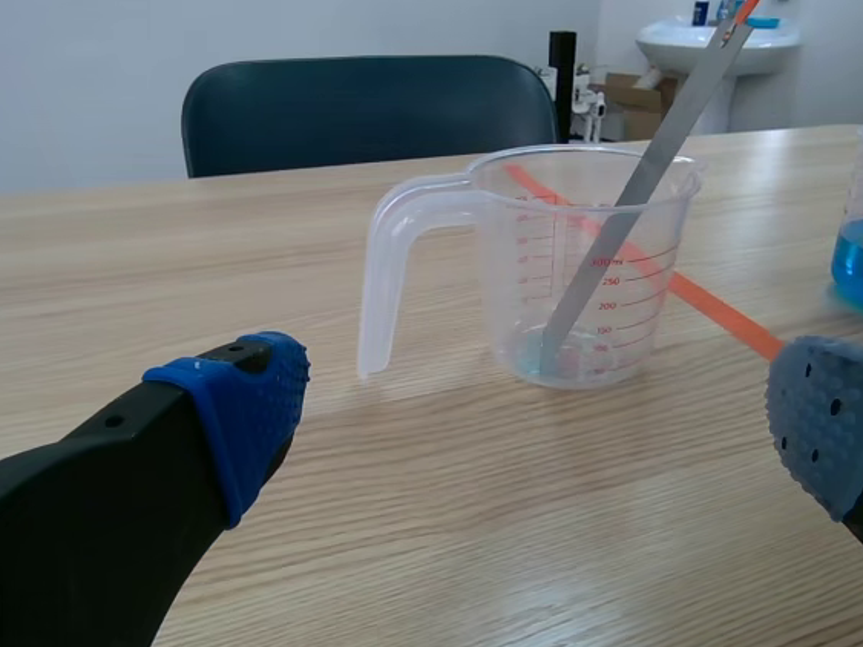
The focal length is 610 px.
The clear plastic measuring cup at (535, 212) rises 3.4 inches from the tabletop.
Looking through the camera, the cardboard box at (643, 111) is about 91.0 inches away.
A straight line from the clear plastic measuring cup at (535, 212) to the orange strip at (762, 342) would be 6.3 inches long.
